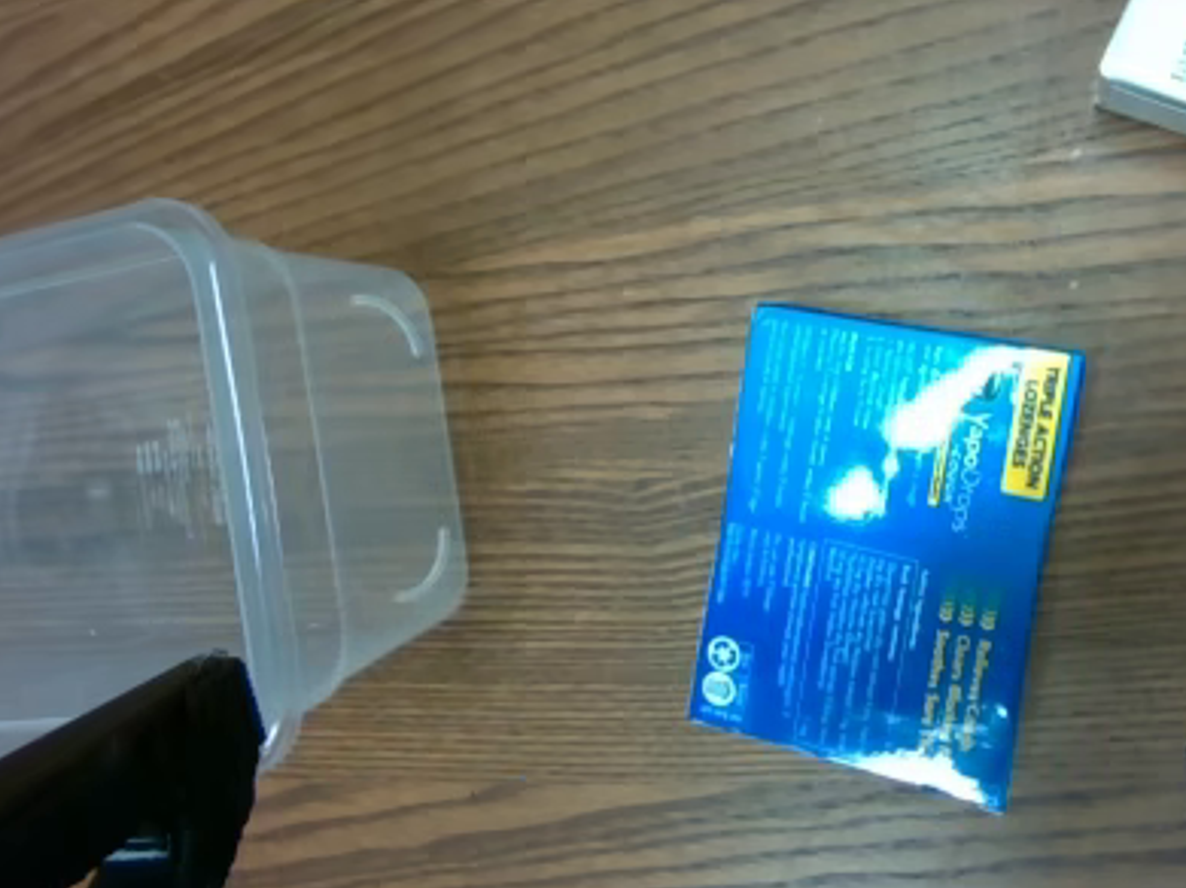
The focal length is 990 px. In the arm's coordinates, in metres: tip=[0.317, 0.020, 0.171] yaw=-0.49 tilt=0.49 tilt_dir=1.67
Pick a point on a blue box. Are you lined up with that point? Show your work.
Blue box: pixel (898, 421)
Going straight down, the gripper lands at: (891, 480)
Offset right in the picture ≈ 0.001 m
Offset up in the picture ≈ 0.014 m
Picture right, in the arm's axes = (cos(yaw), sin(yaw)) = (cos(-0.49), sin(-0.49)) = (0.882, -0.471)
Picture up, in the arm's axes = (-sin(yaw), cos(yaw)) = (0.471, 0.882)
Move = offset right × picture right + offset up × picture up = 0.001 × (0.882, -0.471) + 0.014 × (0.471, 0.882) = (0.007, 0.012) m
Target = tip + move = (0.317, 0.020) + (0.007, 0.012) = (0.324, 0.032) m
Distance to move = √(0.007² + 0.012²) = 0.014 m
Lined up (within 0.02 m)? 0.014 < 0.02, so yes
